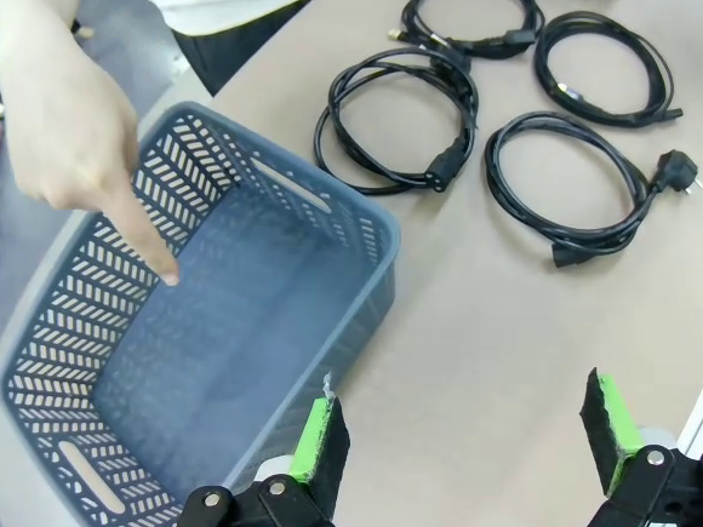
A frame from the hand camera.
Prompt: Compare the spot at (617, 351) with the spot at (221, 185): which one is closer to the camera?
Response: spot at (617, 351)

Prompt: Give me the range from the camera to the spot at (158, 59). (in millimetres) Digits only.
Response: 1833

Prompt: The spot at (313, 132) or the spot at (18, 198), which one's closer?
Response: spot at (313, 132)

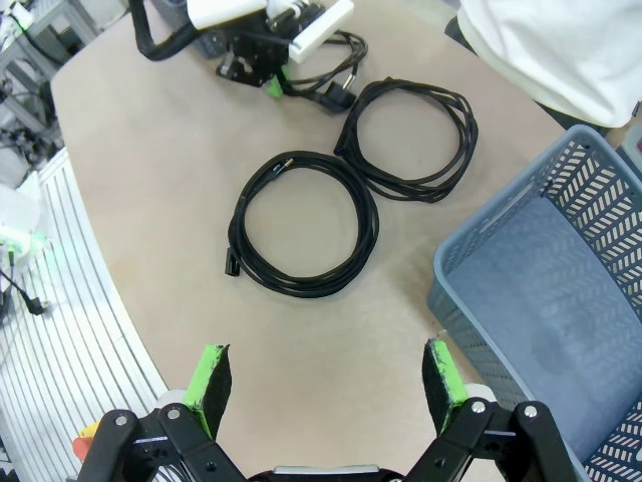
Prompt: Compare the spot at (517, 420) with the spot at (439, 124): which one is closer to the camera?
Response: spot at (517, 420)

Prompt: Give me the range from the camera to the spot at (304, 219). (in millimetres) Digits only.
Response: 408

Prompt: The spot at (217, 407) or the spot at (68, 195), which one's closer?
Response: spot at (217, 407)

